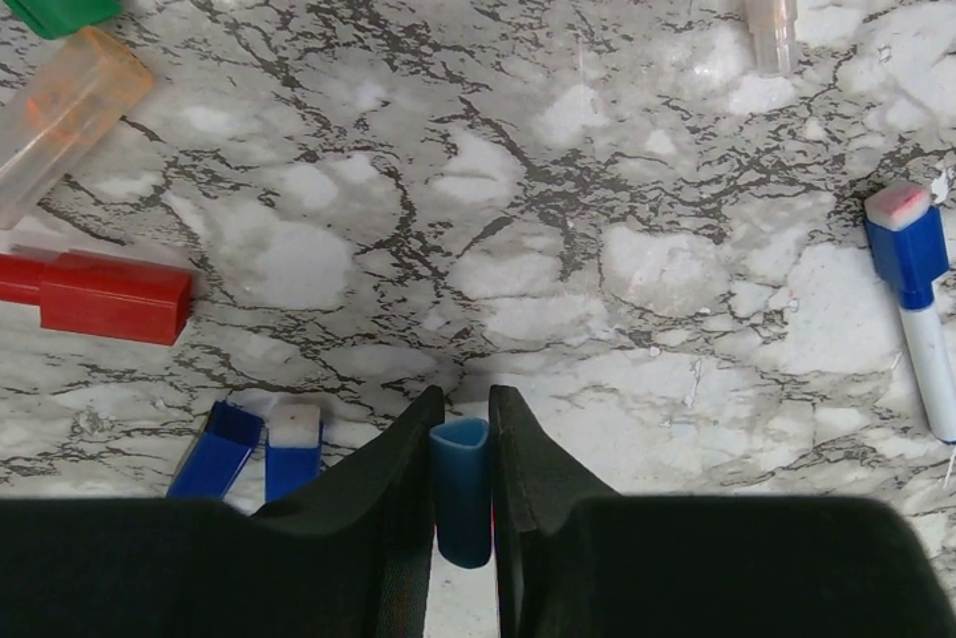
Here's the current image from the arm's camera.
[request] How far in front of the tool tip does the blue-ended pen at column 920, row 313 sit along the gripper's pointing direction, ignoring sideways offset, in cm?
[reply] 2.7
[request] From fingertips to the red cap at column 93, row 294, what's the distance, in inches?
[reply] 3.3
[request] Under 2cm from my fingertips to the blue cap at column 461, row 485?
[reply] Nope
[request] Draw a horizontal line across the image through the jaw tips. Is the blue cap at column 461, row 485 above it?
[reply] Nope
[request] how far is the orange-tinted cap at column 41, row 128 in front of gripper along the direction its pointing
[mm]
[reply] 14
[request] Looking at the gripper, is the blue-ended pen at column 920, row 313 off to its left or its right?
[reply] right
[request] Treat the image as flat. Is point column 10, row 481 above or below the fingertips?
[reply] Below
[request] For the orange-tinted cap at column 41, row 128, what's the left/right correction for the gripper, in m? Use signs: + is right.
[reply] -0.076
